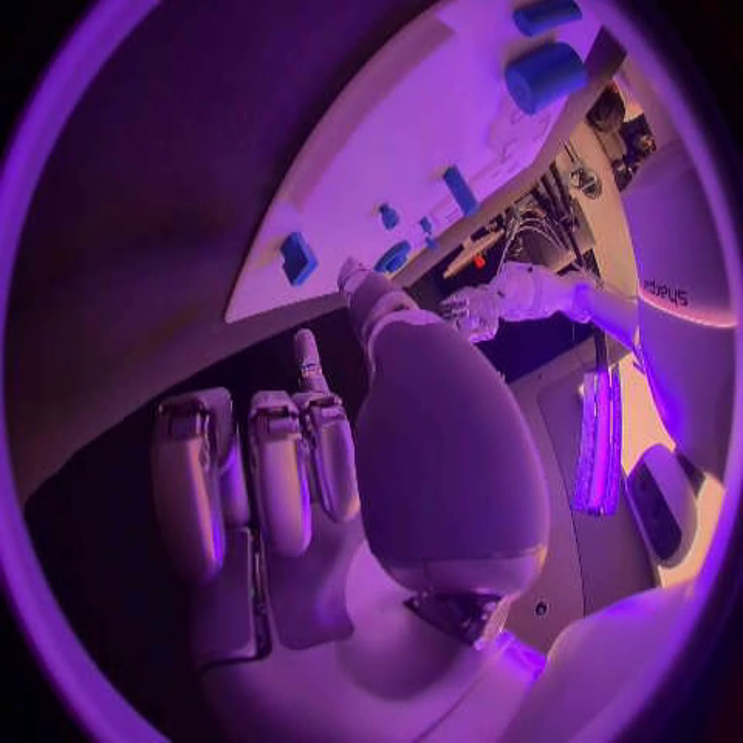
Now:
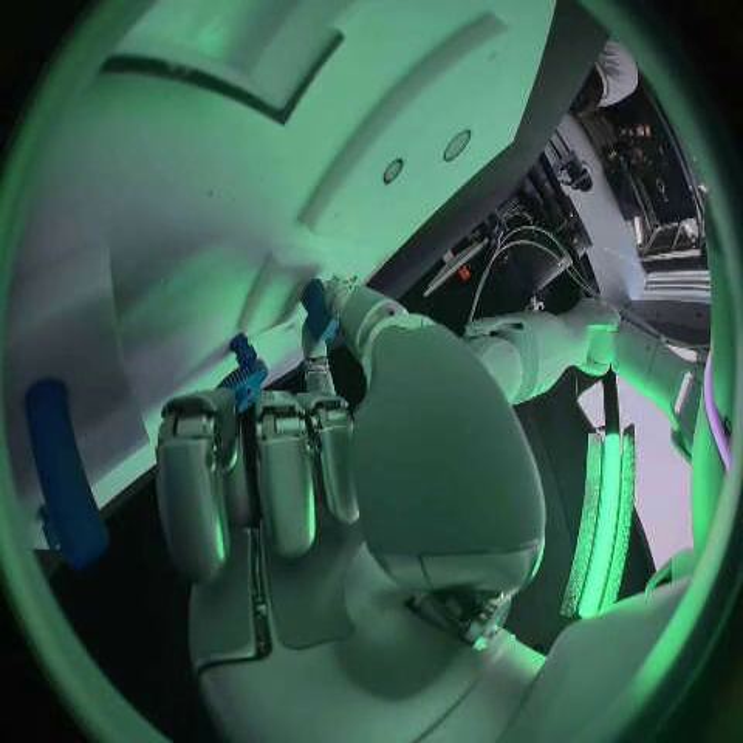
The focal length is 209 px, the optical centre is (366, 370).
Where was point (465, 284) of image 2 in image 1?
[480, 270]
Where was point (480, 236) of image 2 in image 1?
[497, 226]
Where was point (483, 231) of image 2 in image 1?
[500, 222]
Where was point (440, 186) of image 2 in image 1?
[499, 181]
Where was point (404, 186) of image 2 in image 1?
[492, 179]
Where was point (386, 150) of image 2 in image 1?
[497, 167]
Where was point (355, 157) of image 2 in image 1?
[491, 167]
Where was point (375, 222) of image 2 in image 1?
[479, 190]
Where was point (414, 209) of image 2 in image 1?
[488, 189]
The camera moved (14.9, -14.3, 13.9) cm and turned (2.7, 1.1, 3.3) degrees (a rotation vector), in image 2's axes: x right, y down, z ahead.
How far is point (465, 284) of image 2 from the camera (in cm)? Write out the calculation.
Same point in image 1: (480, 270)
Lens distortion: too large to triangulate
Estimated depth ≈ 200.9 cm
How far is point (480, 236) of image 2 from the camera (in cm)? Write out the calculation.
Same point in image 1: (497, 226)
Lens distortion: too large to triangulate
Estimated depth ≈ 124.1 cm
